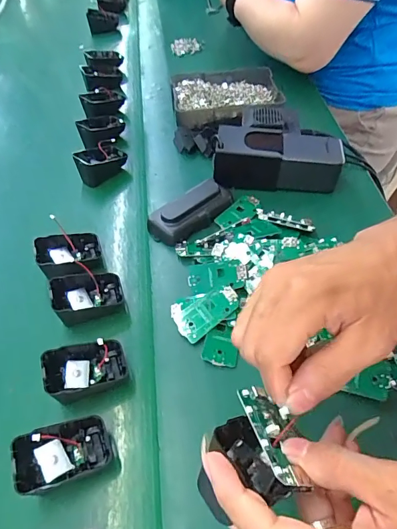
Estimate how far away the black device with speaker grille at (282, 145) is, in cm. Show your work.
Opposite edges: (215, 147), (344, 153)
True span ≈ 17.1 cm
Apparent span = √((344 - 215)² + (153 - 147)²) = 129 px
Focal length ≈ 400 px
Distance = focal length · true span / apparent span = 400 · 17.1 / 129 = 53.0 cm
